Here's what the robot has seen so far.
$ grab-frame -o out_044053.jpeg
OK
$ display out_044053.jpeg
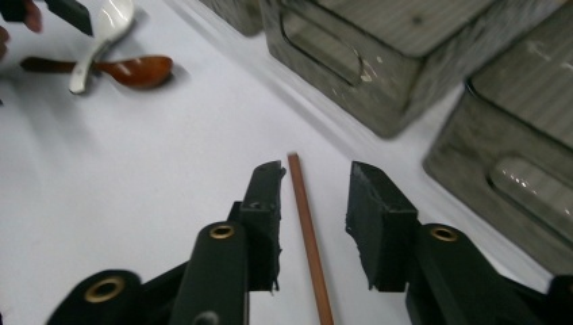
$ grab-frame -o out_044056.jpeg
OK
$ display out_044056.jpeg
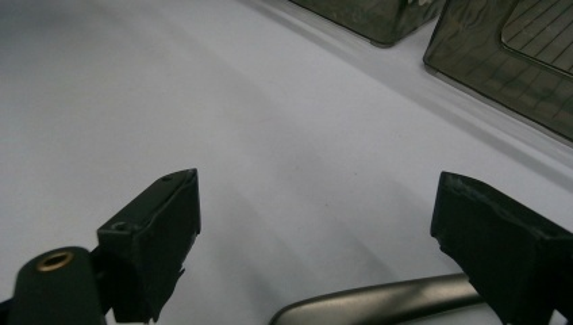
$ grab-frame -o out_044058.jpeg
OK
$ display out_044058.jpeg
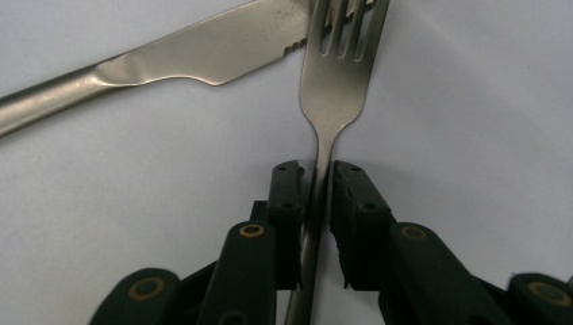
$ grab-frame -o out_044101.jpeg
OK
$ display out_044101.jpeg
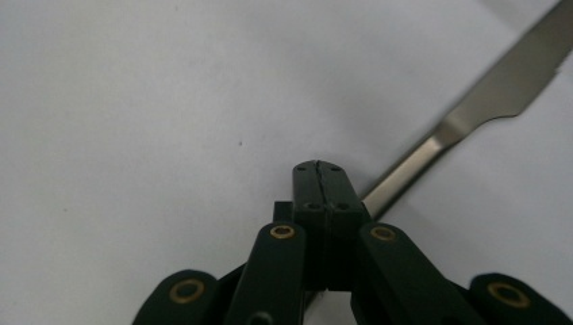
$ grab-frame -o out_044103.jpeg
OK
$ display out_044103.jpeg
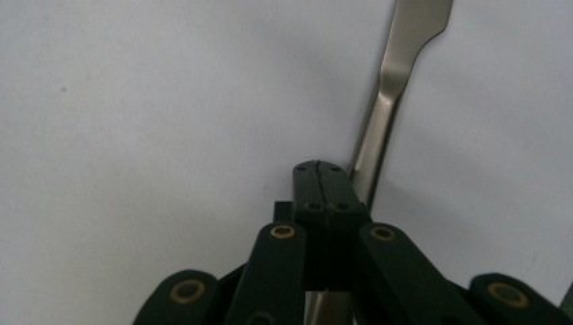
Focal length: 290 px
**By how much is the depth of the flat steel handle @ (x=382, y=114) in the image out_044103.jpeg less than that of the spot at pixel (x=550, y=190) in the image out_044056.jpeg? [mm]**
27 mm

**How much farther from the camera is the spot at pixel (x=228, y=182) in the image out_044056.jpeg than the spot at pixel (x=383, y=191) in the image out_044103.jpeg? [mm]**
33 mm

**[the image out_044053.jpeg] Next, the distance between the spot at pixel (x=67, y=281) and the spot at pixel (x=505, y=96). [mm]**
338 mm

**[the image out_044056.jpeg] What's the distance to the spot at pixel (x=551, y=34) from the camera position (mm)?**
135 mm

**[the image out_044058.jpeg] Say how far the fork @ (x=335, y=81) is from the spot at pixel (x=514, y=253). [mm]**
94 mm

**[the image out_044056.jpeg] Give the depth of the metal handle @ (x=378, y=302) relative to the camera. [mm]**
105 mm

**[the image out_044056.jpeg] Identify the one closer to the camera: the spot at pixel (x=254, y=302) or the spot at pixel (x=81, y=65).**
The spot at pixel (x=254, y=302)

